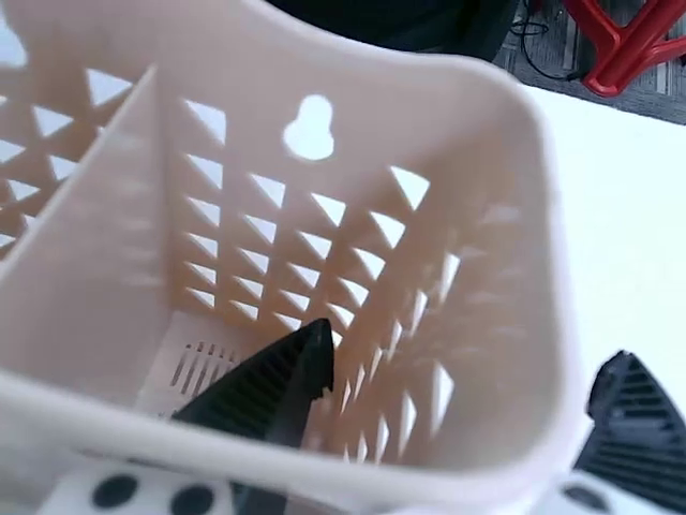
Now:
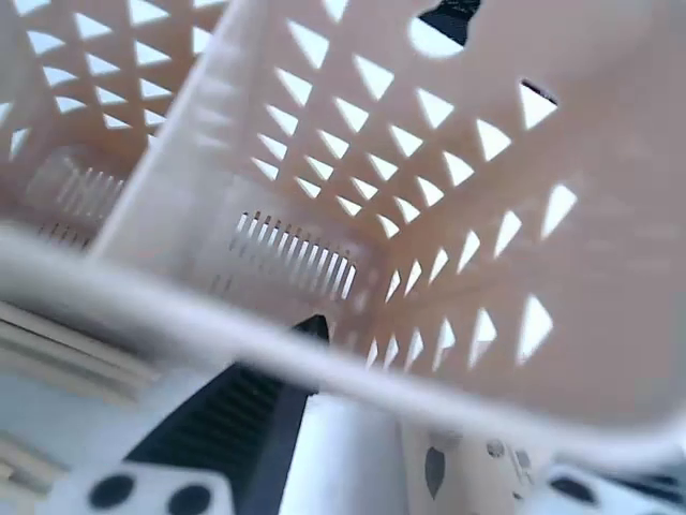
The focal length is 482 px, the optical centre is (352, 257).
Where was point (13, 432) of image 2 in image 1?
out of view
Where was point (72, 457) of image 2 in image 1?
out of view
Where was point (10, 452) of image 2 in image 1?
out of view
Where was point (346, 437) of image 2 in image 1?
out of view
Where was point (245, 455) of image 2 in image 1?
on the gripper
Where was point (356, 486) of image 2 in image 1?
out of view
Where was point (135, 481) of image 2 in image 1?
on the gripper
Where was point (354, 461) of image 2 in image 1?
out of view
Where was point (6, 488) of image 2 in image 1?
out of view
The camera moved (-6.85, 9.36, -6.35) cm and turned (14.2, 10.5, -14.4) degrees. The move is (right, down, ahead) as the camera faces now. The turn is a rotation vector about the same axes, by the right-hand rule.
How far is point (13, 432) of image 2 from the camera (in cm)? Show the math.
Same point in image 1: out of view, so can't triangulate
Depth by eye ≈ 16.2 cm
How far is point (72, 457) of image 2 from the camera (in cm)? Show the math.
Same point in image 1: out of view, so can't triangulate
Depth by eye ≈ 16.5 cm
